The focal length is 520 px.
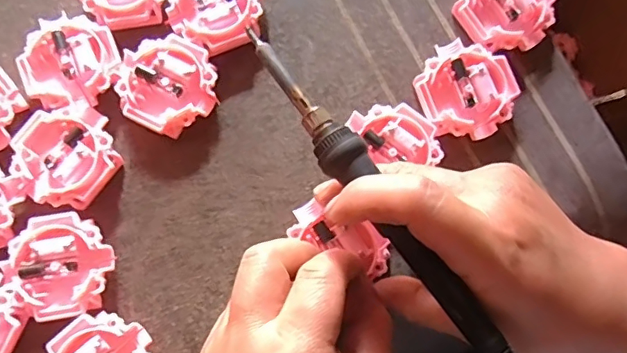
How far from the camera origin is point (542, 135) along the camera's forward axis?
0.292 m

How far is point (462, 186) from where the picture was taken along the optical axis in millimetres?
223

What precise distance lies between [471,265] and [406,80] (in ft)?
0.430

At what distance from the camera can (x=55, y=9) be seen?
311mm

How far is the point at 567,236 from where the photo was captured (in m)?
0.223

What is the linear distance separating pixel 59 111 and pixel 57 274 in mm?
87

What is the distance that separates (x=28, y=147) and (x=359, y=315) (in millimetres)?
194

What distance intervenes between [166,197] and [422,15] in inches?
7.15

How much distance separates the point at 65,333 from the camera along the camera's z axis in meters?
0.251

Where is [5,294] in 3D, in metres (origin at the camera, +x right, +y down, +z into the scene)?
(-0.156, 0.060, 0.258)

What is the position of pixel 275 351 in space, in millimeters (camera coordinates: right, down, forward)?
(-15, 68, 195)

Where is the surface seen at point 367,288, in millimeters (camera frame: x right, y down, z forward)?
(25, 54, 241)

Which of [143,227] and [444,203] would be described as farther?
[143,227]

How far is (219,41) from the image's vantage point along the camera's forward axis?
293 mm

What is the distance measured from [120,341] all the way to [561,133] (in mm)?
261

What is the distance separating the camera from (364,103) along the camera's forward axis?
298mm

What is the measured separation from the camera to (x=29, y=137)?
276 millimetres

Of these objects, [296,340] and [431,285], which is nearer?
[296,340]

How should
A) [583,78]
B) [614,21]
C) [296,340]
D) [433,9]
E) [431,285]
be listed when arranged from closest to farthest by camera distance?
[296,340], [431,285], [433,9], [614,21], [583,78]

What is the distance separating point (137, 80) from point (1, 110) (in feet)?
0.243

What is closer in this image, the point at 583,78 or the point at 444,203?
the point at 444,203

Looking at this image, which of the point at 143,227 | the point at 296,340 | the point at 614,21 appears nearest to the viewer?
the point at 296,340

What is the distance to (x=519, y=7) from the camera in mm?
297
